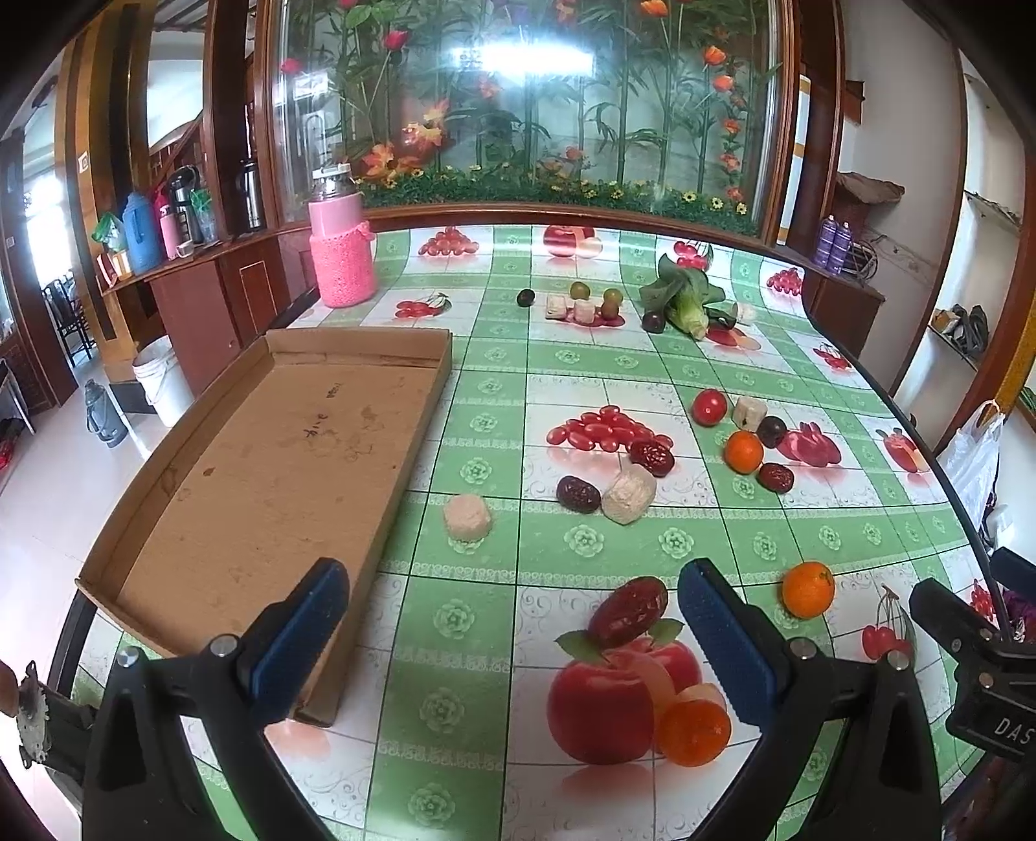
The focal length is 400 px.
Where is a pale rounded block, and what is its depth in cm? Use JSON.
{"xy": [469, 521], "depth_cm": 21.2}
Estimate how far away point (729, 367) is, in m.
0.376
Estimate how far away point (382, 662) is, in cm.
16.4
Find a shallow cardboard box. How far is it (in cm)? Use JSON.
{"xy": [289, 465], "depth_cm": 25.1}
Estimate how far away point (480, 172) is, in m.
1.082
